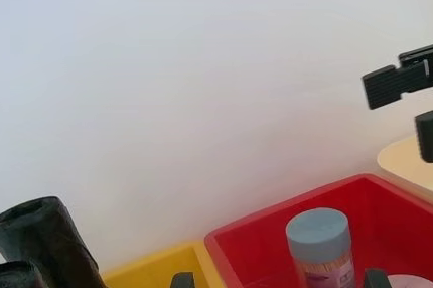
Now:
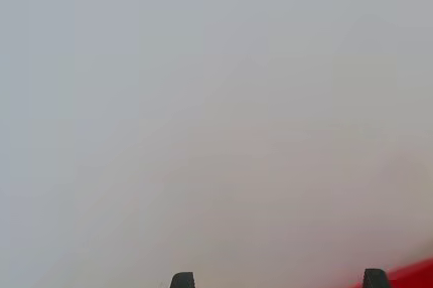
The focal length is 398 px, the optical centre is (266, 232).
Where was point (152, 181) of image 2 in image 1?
[17, 65]
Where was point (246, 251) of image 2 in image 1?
[145, 161]
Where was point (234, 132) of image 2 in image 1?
[120, 12]
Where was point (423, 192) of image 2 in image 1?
[350, 107]
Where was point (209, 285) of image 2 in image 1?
[103, 199]
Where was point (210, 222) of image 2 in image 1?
[98, 122]
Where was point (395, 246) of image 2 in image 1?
[320, 166]
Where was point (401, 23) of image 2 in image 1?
out of view
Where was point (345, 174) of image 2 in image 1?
[260, 78]
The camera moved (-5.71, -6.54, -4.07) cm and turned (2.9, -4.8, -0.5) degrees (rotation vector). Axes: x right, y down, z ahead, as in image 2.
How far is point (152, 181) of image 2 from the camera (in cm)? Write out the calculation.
Match in image 1: (17, 65)
Lens distortion: small
Without the rotation = (17, 65) rotated by (-2.9, 4.8, 0.5) degrees = (67, 93)
Parallax in y = 93 - 181 = -88 px
Pixels from centre = 93 - 232 = -139 px
Depth = (focal length · move down - pixels from centre · move ahead) / parallax = (398 · (-6.54) - (-139) · (-4.07)) / (-88) = (-2602.92 - 565.73) / (-88) = -3168.65 / (-88) = 36.0 cm
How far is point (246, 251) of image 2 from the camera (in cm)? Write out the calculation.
Match in image 1: (145, 161)
Lens distortion: small
Without the rotation = (145, 161) rotated by (-2.9, 4.8, 0.5) degrees = (182, 182)
Parallax in y = 182 - 251 = -69 px
Pixels from centre = 182 - 232 = -50 px
Depth = (focal length · move down - pixels from centre · move ahead) / parallax = (398 · (-6.54) - (-50) · (-4.07)) / (-69) = (-2602.92 - 203.5) / (-69) = -2806.42 / (-69) = 40.7 cm
